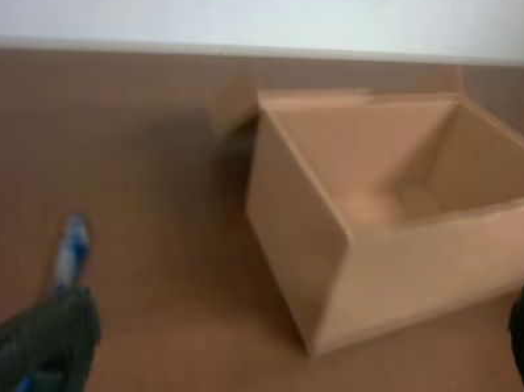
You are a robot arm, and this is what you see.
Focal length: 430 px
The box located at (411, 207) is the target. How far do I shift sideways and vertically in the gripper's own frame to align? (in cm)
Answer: 9.3 cm right and 14.5 cm down.
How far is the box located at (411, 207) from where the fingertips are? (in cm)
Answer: Approx. 31.7 cm.
